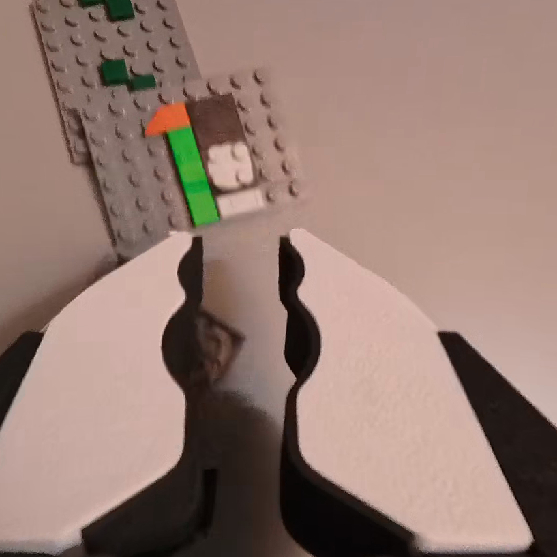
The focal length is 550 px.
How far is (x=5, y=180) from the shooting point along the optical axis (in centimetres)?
16.7

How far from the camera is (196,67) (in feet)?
0.62

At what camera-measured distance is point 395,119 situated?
0.20 meters

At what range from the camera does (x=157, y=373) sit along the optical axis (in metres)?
0.09

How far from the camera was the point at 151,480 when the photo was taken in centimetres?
6.8

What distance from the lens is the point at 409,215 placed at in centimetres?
18.8

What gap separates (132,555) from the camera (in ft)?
0.23

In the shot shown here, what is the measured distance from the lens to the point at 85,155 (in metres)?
0.17

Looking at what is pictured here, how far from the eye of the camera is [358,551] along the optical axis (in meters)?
0.07
